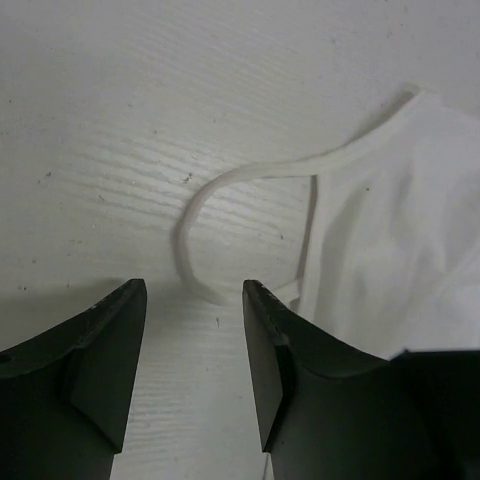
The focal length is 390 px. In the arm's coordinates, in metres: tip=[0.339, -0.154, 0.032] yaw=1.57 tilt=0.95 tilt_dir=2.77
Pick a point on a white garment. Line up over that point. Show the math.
White garment: at (419, 257)
Going straight down, the gripper lands at: (174, 284)
Error right in the picture ~ 0.155 m
Error up in the picture ~ 0.006 m
Picture right, in the arm's axes = (cos(yaw), sin(yaw)) = (cos(1.57), sin(1.57)) = (0.001, 1.000)
Picture up, in the arm's axes = (-sin(yaw), cos(yaw)) = (-1.000, 0.001)
Move = error right * picture right + error up * picture up = 0.155 * (0.001, 1.000) + 0.006 * (-1.000, 0.001) = (-0.006, 0.155) m
Target = tip + move = (0.339, -0.154) + (-0.006, 0.155) = (0.333, 0.001) m
Length of the move = sqrt((-0.006)**2 + 0.155**2) = 0.155 m
Lined up already (within 0.02 m)? 0.155 >= 0.02, so no
